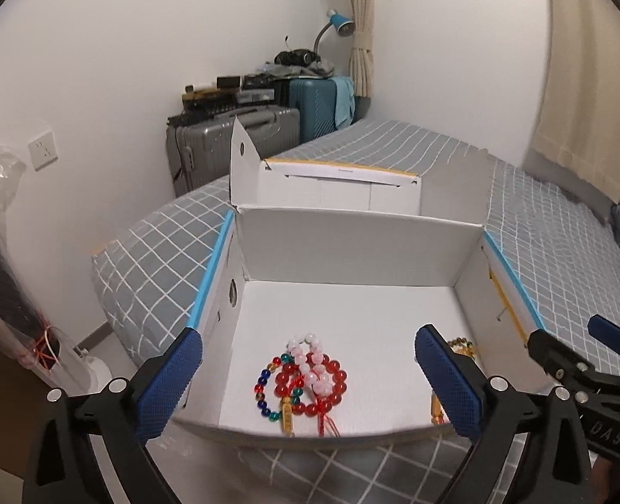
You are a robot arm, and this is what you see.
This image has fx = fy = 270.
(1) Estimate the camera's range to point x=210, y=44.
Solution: 69.3 centimetres
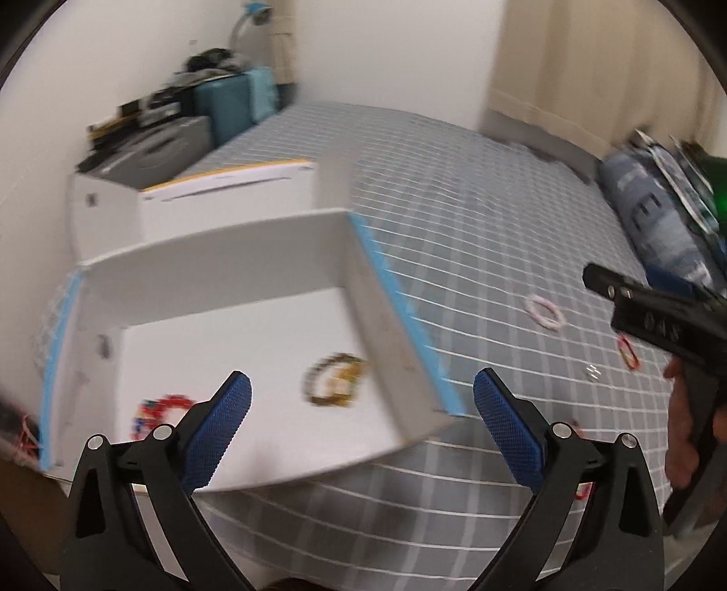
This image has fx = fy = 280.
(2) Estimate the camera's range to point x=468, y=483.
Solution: 21.9 centimetres
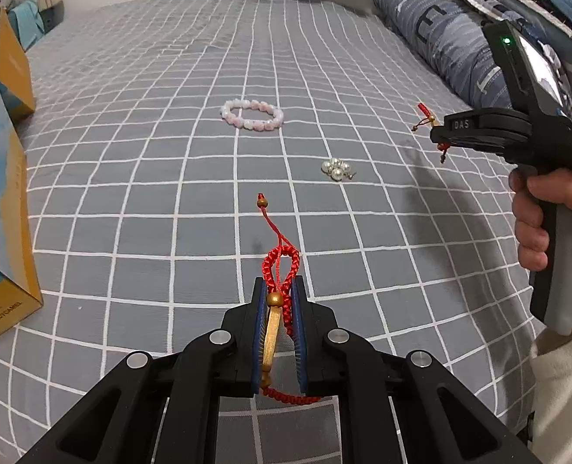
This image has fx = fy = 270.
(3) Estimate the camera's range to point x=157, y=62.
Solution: 40.4 centimetres
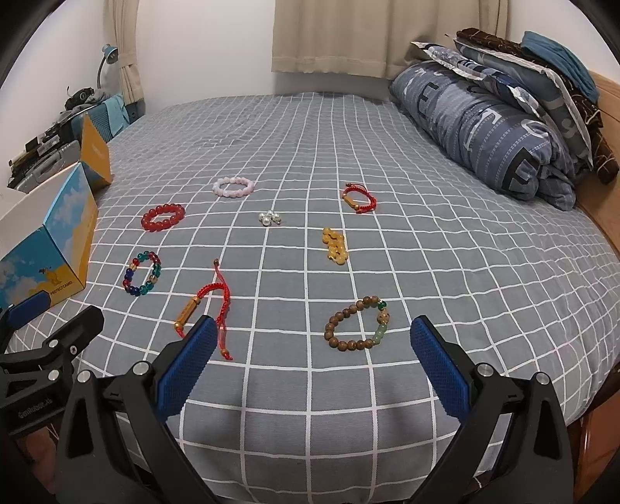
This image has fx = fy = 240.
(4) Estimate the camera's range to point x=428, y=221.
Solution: 33.5 centimetres
